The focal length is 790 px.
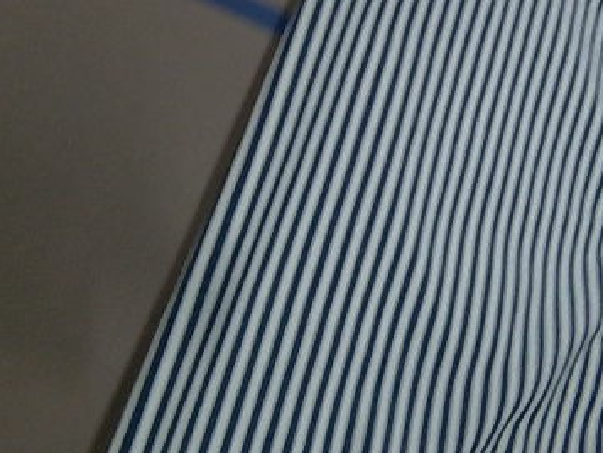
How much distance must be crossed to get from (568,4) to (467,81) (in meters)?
0.08

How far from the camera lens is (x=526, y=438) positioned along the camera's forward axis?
300 mm

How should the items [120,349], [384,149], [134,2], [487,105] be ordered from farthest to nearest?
[487,105]
[384,149]
[134,2]
[120,349]

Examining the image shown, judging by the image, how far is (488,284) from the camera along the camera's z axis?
31.0 centimetres

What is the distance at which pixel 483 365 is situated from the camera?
0.979 ft

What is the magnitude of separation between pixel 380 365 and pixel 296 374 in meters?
0.03

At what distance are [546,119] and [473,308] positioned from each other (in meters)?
0.10

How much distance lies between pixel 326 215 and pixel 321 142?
0.03 m

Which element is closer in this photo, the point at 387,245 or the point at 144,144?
the point at 144,144

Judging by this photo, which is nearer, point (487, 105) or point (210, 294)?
point (210, 294)

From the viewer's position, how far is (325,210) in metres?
0.28

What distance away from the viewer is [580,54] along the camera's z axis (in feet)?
1.18

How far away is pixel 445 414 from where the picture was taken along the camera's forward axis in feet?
0.94

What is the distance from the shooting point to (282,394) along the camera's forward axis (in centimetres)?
26.5

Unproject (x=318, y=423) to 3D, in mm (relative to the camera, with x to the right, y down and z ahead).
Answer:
(6, 65, 268)

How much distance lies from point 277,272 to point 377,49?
102 millimetres

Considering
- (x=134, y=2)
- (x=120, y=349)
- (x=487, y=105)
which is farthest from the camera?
(x=487, y=105)

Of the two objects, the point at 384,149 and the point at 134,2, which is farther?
the point at 384,149

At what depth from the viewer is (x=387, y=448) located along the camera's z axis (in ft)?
0.91

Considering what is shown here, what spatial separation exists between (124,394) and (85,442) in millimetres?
17

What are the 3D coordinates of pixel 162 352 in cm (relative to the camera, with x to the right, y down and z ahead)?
(-4.3, 3.9, 25.4)

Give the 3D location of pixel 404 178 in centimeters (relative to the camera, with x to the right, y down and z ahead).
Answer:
(4.0, -1.9, 30.3)

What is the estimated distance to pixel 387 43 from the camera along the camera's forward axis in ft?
1.03
